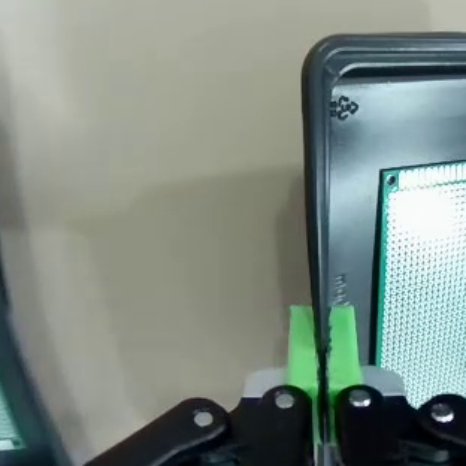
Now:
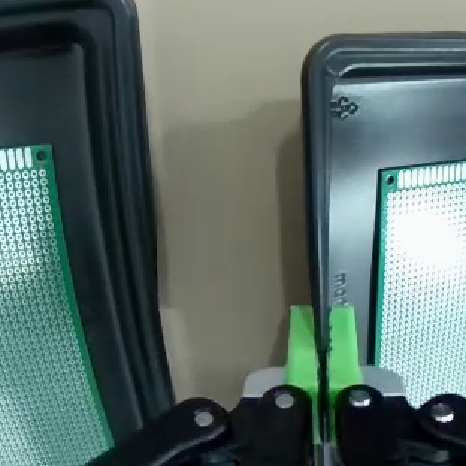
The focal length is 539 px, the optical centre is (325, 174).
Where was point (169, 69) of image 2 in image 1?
[22, 118]
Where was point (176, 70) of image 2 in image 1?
[27, 119]
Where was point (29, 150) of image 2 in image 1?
out of view
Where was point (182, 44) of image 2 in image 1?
[30, 97]
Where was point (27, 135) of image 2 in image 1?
out of view
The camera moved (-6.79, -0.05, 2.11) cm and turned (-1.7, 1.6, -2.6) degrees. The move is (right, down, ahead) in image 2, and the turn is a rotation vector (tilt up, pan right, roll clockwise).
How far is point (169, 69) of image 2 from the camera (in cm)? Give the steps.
Same point in image 1: (22, 118)
Lens distortion: too large to triangulate
Estimated depth ≈ 14.7 cm
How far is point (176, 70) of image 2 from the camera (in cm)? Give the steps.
Same point in image 1: (27, 119)
Lens distortion: too large to triangulate
Estimated depth ≈ 14.7 cm
